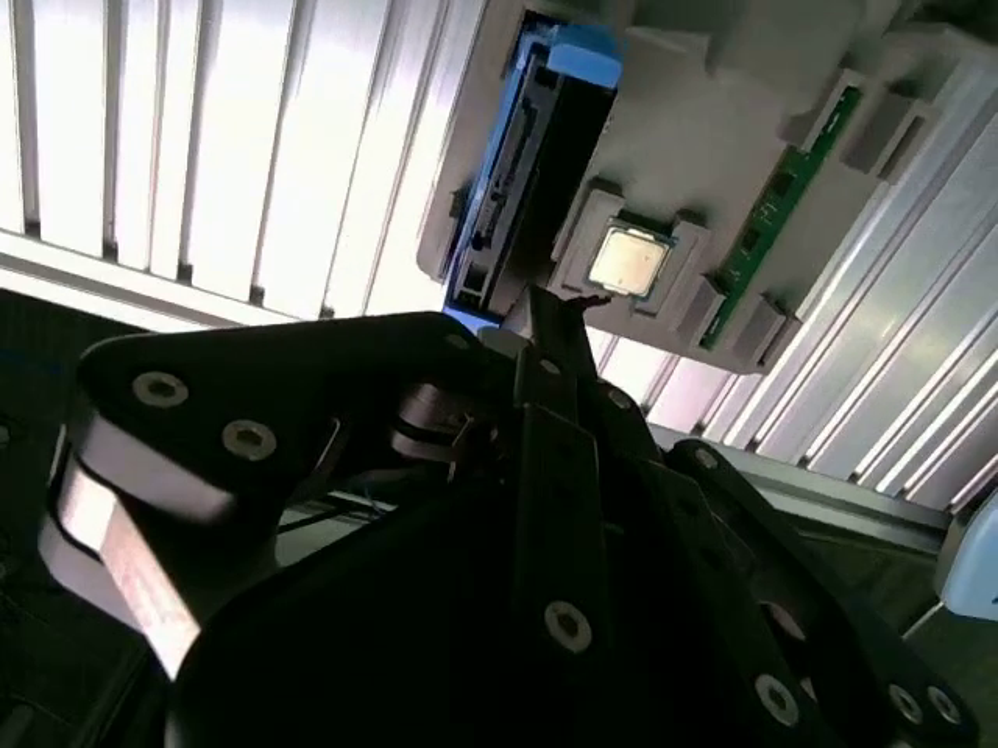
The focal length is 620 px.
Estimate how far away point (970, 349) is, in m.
0.356
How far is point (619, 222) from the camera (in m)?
0.303
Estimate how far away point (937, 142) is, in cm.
29.8
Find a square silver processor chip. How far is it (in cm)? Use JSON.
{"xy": [626, 268], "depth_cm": 31.3}
